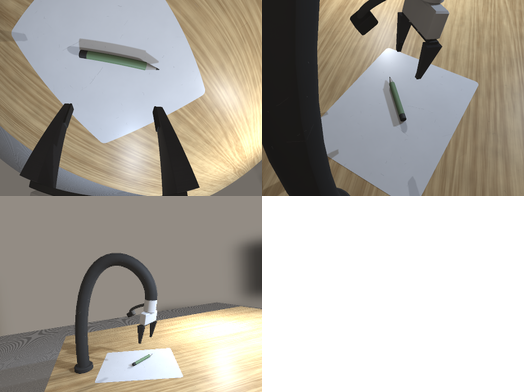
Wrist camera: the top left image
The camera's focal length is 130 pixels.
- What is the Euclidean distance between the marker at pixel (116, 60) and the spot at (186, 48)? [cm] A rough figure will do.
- Just about 13cm.
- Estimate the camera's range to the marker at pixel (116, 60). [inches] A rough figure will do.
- It's 8in away.
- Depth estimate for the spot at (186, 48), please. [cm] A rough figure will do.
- Its depth is about 21cm.
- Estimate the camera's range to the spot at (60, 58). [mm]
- Estimated at 209mm.
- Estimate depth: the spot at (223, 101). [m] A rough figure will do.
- Approximately 0.27m.
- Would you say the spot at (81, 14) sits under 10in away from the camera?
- yes
